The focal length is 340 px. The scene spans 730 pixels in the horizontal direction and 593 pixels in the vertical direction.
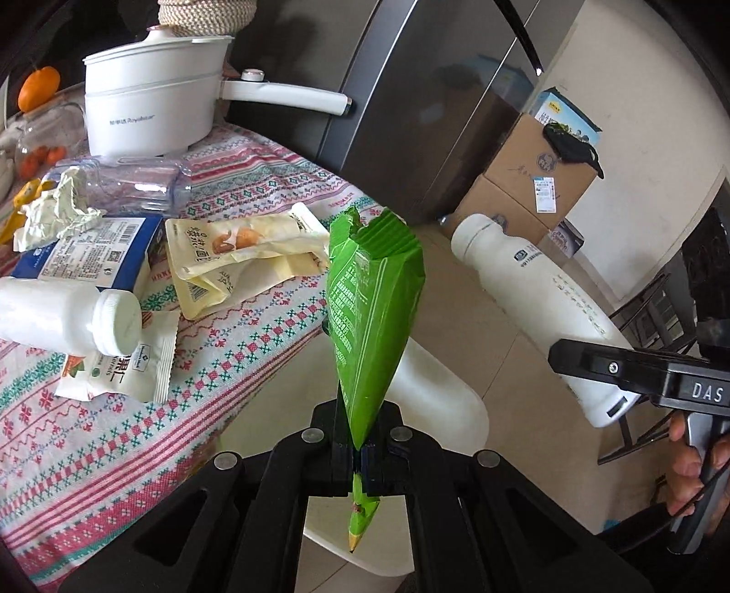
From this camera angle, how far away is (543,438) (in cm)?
64.4

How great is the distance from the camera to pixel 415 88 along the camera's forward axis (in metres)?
0.398

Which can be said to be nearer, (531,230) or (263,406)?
(263,406)

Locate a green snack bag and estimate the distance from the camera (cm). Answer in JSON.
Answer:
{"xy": [372, 310], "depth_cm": 6.7}

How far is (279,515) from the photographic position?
44mm

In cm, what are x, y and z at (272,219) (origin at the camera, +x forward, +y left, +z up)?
(26.5, 8.4, 8.9)

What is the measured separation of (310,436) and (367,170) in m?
0.546

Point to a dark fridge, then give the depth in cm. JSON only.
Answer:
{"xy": [411, 105], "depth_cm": 43.5}

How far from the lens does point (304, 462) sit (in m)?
0.064

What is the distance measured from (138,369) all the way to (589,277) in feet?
9.668

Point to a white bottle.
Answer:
[69,315]

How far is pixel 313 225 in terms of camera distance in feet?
0.901

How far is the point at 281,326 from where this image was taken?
0.206 meters

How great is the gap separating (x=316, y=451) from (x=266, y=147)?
43.9 centimetres

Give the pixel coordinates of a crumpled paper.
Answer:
(59, 210)

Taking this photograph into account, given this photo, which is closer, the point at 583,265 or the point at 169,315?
the point at 169,315

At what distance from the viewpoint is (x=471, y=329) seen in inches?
31.19

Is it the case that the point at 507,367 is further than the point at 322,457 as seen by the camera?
Yes

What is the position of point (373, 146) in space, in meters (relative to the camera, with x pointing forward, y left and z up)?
(0.472, -0.032, 0.307)

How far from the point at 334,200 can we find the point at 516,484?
1.119ft

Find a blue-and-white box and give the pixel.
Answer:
(91, 247)

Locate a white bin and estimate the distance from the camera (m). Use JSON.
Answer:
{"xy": [438, 402], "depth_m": 0.324}

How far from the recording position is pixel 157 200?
0.652 feet
